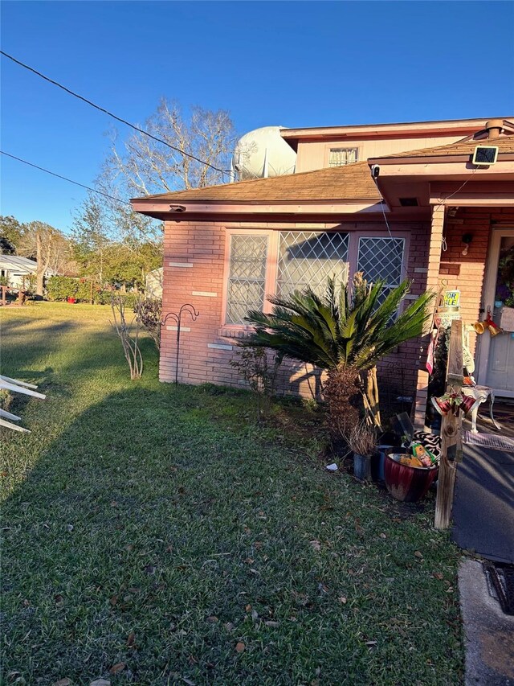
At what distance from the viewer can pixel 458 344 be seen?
432 centimetres

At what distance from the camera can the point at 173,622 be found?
7.66 feet

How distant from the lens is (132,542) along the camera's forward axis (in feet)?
10.0

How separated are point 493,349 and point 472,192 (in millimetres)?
2402

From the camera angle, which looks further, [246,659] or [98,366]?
[98,366]

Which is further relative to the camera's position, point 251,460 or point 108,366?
point 108,366

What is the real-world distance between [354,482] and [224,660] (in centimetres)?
246

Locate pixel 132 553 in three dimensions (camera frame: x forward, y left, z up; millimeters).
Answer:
(2924, 814, -1371)

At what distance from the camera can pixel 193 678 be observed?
2.01 meters

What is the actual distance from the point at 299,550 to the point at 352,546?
0.39 metres

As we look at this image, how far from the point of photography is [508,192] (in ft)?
15.6

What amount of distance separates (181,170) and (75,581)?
81.6ft

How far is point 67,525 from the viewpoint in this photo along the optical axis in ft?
10.6

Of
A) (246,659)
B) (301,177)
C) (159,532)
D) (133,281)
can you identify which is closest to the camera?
(246,659)

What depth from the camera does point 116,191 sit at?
25.5 metres

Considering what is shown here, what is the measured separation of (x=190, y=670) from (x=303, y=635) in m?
0.60

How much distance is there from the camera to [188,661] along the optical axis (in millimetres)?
2105

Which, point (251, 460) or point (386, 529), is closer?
point (386, 529)

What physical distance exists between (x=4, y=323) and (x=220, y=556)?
51.6 ft

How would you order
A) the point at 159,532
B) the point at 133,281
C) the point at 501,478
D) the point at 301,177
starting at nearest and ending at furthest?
the point at 159,532
the point at 501,478
the point at 301,177
the point at 133,281

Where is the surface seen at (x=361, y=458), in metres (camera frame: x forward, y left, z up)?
(4.39, -1.03, -1.12)

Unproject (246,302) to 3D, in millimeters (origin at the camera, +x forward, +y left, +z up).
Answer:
(7707, 186, 690)

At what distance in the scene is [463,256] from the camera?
6242 mm
